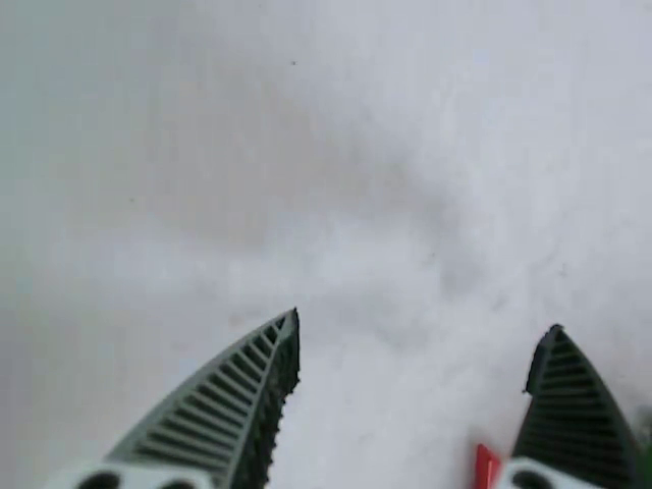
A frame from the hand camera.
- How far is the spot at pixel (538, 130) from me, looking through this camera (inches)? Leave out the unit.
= 5.5
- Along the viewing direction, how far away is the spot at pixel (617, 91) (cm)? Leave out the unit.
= 14.0
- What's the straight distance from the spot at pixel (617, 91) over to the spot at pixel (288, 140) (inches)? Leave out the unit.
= 4.0
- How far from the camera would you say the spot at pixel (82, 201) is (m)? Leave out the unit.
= 0.135
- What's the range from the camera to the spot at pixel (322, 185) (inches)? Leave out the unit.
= 5.4
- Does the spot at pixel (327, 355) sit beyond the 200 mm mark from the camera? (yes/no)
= No.
